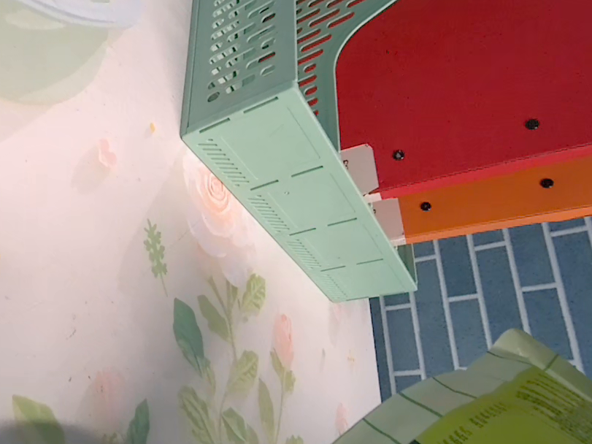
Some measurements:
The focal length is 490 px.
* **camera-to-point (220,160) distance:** 395 millimeters
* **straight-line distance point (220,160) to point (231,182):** 29 millimeters
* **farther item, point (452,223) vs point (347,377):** Point (347,377)
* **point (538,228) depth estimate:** 789 millimeters
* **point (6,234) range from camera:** 200 millimeters
